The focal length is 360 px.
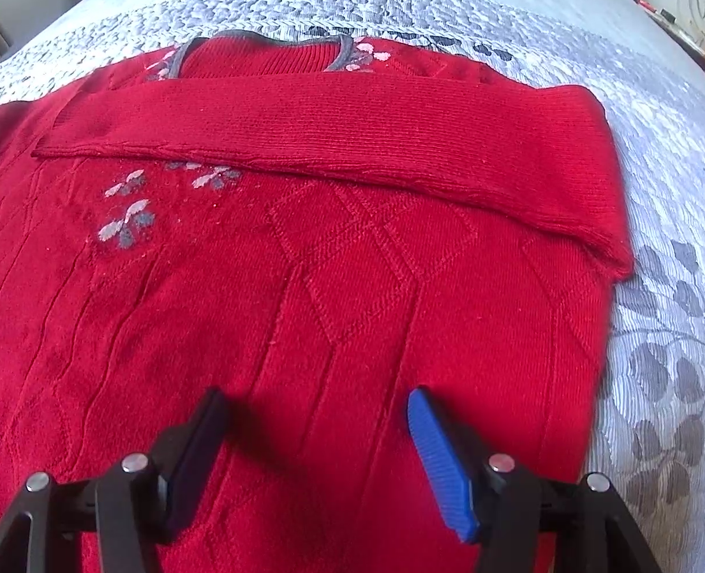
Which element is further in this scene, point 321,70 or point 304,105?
point 321,70

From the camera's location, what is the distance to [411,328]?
5.15 inches

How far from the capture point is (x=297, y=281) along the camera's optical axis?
0.458 ft

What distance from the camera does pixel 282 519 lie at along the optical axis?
9.6 cm

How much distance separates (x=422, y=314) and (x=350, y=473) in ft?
0.209

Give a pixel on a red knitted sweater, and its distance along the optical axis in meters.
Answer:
(259, 287), 0.137 meters

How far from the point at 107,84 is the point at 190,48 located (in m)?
0.085

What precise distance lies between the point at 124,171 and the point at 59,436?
0.153m

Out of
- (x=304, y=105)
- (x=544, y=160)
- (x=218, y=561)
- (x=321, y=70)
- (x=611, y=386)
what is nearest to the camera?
(x=218, y=561)

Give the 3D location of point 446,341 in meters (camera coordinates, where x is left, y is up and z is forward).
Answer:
(-0.035, -0.020, 0.127)

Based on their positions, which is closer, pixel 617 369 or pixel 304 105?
pixel 617 369

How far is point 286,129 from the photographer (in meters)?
0.183

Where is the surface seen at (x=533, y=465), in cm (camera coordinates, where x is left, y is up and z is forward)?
(-6.7, -6.2, 10.4)

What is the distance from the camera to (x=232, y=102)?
20.2 centimetres

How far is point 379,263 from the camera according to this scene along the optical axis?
144 millimetres

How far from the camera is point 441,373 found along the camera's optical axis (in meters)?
0.121

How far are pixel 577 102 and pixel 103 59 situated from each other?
18.27 inches

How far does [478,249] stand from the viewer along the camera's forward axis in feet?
0.485
